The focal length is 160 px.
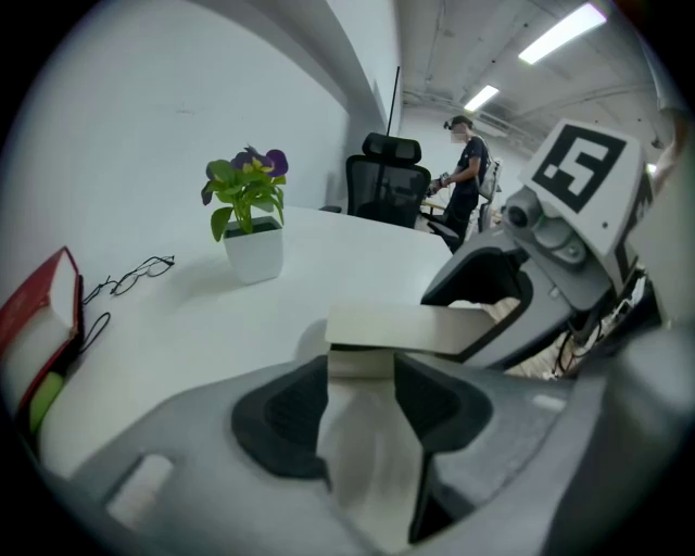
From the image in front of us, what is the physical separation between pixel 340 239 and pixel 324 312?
19.8cm

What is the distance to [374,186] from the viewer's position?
862mm

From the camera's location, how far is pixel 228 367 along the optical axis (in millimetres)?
107

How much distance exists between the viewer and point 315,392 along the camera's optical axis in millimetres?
78

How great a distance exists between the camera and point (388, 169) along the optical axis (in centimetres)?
82.1

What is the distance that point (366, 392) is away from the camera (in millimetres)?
110

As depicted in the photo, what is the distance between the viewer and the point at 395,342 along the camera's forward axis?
4.35 inches

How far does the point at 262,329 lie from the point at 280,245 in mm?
97

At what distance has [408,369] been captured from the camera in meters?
0.07

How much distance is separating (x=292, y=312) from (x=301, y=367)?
97 mm

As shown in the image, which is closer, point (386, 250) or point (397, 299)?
point (397, 299)

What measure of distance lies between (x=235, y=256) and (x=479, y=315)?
0.835 ft

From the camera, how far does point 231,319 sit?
0.14m

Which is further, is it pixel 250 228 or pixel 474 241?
pixel 250 228

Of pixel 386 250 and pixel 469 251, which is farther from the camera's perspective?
pixel 386 250

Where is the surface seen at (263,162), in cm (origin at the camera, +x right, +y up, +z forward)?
(-9.1, 12.0, 13.5)

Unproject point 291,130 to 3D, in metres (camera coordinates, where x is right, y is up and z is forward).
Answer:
(-0.224, 0.552, 0.466)
